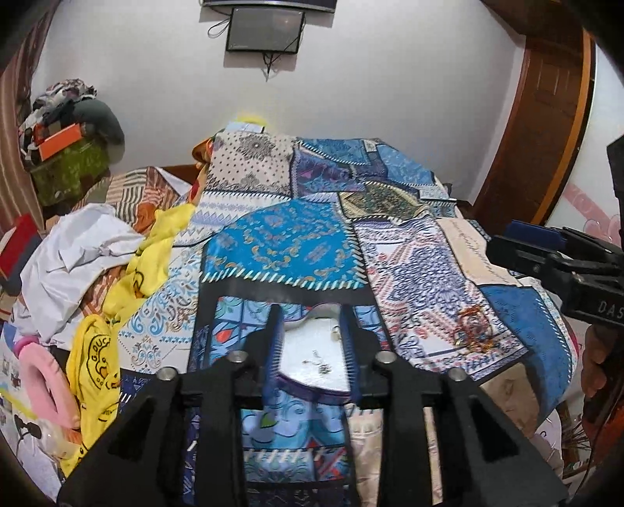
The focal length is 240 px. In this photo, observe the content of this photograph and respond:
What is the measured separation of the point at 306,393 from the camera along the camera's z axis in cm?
18.5

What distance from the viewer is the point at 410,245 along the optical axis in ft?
1.173

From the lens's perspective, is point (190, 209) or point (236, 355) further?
point (190, 209)

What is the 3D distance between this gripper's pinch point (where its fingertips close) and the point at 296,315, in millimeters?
138

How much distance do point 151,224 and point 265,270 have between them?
1.990 feet

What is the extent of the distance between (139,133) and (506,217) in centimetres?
283.5

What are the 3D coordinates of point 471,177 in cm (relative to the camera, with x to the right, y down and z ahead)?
(152.2, -71.2, 185.3)

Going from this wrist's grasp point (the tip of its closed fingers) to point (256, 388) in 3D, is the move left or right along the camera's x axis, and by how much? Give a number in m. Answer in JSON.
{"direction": "left", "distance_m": 0.018}

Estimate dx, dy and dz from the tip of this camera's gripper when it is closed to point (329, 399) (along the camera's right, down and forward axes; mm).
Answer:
(15, 97, 54)

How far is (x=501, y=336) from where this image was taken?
20.9cm

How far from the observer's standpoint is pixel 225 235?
315 millimetres

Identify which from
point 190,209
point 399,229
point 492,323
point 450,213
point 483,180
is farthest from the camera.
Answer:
point 483,180

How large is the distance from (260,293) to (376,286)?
0.154 metres

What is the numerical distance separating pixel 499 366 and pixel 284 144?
702mm

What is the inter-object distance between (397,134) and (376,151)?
0.885 metres

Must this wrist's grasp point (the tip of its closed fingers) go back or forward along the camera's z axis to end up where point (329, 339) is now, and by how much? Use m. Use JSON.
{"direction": "forward", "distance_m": 0.094}

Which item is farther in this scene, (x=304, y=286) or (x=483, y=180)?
(x=483, y=180)

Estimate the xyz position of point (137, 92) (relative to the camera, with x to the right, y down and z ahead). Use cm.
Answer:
(-105.8, -96.0, 90.7)

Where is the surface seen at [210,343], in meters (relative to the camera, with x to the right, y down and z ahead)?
(-0.105, 0.093, 0.217)

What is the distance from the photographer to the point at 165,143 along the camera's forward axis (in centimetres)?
120.1

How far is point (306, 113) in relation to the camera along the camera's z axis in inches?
51.29

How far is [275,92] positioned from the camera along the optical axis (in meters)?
1.173

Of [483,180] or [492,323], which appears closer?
[492,323]

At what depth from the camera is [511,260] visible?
0.102 meters

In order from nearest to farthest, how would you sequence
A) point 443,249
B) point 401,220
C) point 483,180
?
point 443,249 < point 401,220 < point 483,180

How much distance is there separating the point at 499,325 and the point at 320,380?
23.4 centimetres

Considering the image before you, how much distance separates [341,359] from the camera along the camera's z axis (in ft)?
0.681
